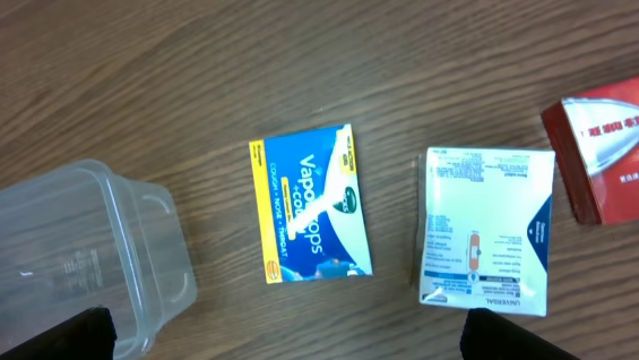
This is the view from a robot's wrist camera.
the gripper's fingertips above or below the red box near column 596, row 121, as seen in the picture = below
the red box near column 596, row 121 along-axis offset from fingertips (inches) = 6
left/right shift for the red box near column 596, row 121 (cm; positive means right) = 20
